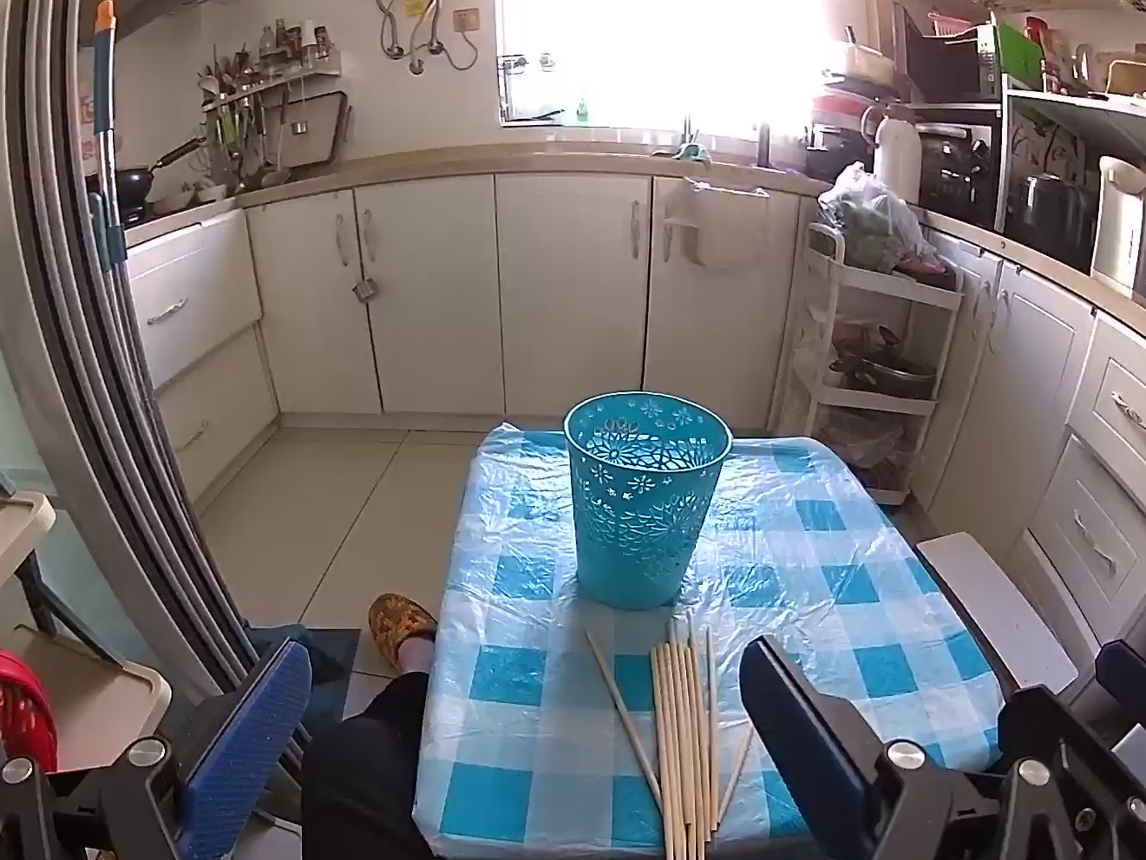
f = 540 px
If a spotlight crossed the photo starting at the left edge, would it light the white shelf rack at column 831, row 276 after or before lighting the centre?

after

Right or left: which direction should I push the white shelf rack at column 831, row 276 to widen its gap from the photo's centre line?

right

